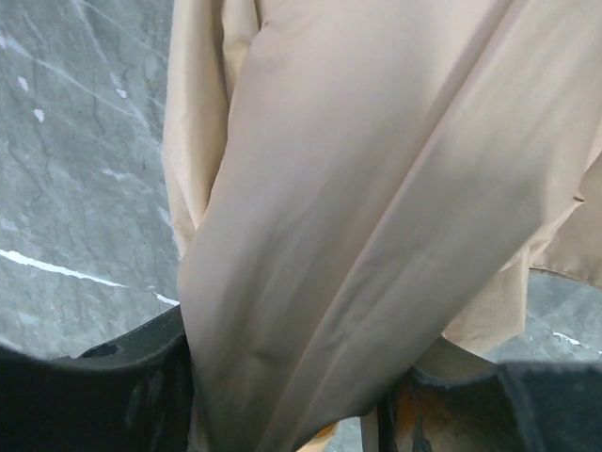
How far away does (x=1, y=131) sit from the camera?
0.154 meters

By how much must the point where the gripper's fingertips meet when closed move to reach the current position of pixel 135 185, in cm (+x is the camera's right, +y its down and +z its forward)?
(-6.1, -3.4, 0.3)

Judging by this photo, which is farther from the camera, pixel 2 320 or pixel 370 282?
pixel 2 320

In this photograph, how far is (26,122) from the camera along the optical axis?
0.492ft

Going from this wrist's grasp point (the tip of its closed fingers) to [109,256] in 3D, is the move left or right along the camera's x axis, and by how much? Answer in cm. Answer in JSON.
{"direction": "left", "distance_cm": 7.9}

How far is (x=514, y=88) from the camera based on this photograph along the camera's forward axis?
0.245ft

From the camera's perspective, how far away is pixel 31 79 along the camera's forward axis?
0.463ft

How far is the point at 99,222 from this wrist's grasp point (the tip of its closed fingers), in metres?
0.084

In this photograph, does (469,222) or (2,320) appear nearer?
(469,222)

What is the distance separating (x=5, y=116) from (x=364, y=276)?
0.491 ft

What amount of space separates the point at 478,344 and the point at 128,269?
0.477 ft

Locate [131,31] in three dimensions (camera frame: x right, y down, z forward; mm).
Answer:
(-52, -60, 127)

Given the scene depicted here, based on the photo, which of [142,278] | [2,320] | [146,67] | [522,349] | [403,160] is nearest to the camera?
[403,160]

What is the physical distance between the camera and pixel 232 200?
0.081 metres

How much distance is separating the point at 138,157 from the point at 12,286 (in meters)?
0.105

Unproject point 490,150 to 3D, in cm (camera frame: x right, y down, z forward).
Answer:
(3.5, -1.4, 7.4)

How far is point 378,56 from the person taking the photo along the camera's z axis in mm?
72

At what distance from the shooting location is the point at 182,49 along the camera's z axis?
0.107 metres

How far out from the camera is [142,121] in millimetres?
140

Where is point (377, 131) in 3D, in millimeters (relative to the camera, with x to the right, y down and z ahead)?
(14, -17, 71)

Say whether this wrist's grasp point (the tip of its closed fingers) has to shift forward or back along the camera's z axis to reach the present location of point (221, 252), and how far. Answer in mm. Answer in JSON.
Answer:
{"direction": "back", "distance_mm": 69}

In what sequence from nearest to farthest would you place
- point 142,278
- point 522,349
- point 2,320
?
point 522,349 < point 142,278 < point 2,320

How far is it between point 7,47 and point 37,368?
5.73 inches

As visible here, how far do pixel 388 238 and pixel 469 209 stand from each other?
0.055 feet

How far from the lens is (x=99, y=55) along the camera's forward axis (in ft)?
0.433

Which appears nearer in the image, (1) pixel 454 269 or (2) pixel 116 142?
(1) pixel 454 269
